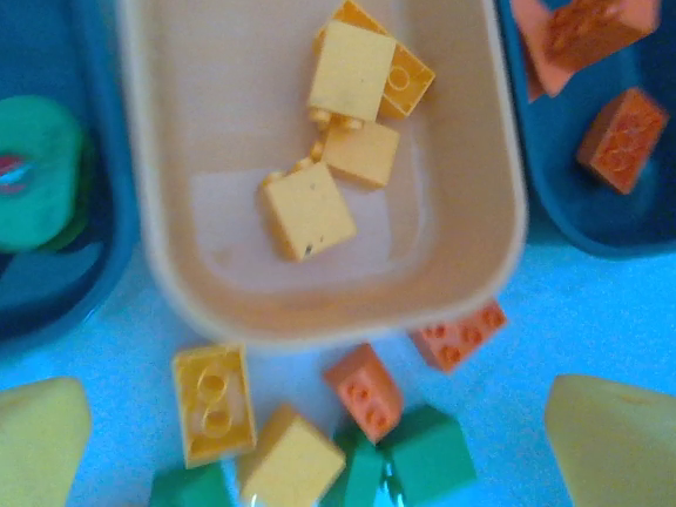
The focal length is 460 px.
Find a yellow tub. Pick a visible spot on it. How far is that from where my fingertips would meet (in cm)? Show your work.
Where the fingertips would meet: at (316, 401), depth ≈ 9.3 cm
Yellow tub: at (330, 326), depth ≈ 18.9 cm
Forward = object depth - fingertip depth = 18.9 - 9.3 = 9.6 cm
Right of the fingertips ≈ 0.7 cm
Down from the fingertips ≈ 0.6 cm
Straight-line distance = √(forward² + right² + down²) = √(9.6² + 0.7² + 0.6²) = 9.6 cm
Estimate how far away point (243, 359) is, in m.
0.211
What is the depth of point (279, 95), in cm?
24.8
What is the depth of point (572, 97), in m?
0.301
